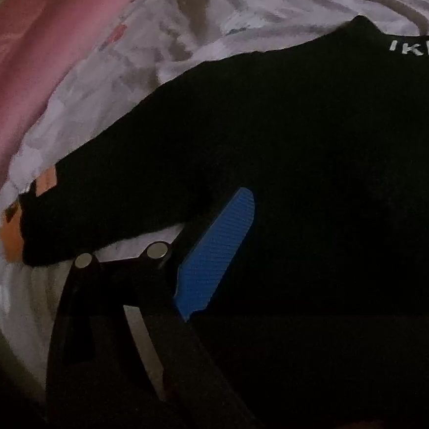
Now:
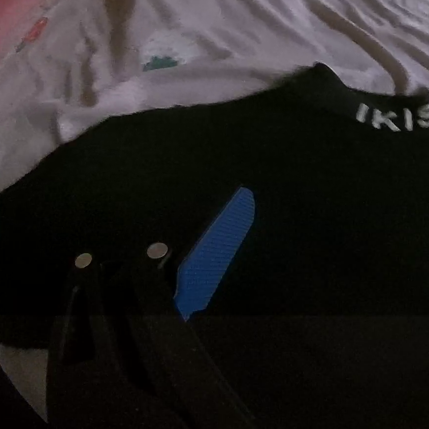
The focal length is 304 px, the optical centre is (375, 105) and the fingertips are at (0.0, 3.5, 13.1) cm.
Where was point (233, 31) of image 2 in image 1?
[291, 8]
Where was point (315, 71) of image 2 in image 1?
[357, 21]
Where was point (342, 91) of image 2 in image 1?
[378, 34]
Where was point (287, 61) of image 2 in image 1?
[336, 20]
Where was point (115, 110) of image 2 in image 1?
[206, 58]
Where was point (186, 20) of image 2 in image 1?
[253, 4]
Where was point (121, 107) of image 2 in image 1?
[211, 56]
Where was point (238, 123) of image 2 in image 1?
[302, 57]
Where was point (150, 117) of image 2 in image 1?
[234, 60]
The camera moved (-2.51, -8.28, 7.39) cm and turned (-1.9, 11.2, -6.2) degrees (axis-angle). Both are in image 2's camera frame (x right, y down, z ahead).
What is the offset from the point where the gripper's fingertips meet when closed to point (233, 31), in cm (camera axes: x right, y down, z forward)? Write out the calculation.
Match in image 1: (291, 8)
Lens distortion: large, but it has little effect on this depth
Without the rotation = (291, 8) rotated by (1.9, -11.2, 6.2) degrees = (234, -24)
Shift in y = -24 - 31 = -55 px
Pixels from centre = -24 - 105 = -129 px
Depth = (focal length * move down - pixels from centre * move ahead) / shift = (304 * (-8.28) - (-129) * 7.39) / (-55) = (-2517.12 - (-953.31)) / (-55) = -1563.81 / (-55) = 28.4 cm
Right of the camera ~ -14.7 cm
Down from the camera ~ -7.7 cm
Offset = (right, down, depth) - fingertips = (-14.7, -7.7, 28.4) - (0.0, 3.5, 13.1) = (-14.7, -11.2, 15.3) cm
Would closing now pinch that exact spot? no
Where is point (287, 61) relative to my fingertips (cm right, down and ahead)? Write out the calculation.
Match in image 1: (336, 20)
Lens distortion: small
Without the rotation = (336, 20) rotated by (1.9, -11.2, 6.2) degrees = (283, -2)
Shift in y = -2 - 61 = -63 px
Pixels from centre = -2 - 105 = -107 px
Depth = (focal length * move down - pixels from centre * move ahead) / shift = (304 * (-8.28) - (-107) * 7.39) / (-63) = (-2517.12 - (-790.73)) / (-63) = -1726.39 / (-63) = 27.4 cm
Right of the camera ~ -8.2 cm
Down from the camera ~ -4.1 cm
Offset = (right, down, depth) - fingertips = (-8.2, -4.1, 27.4) - (0.0, 3.5, 13.1) = (-8.2, -7.6, 14.3) cm
Would closing now pinch that exact spot? no
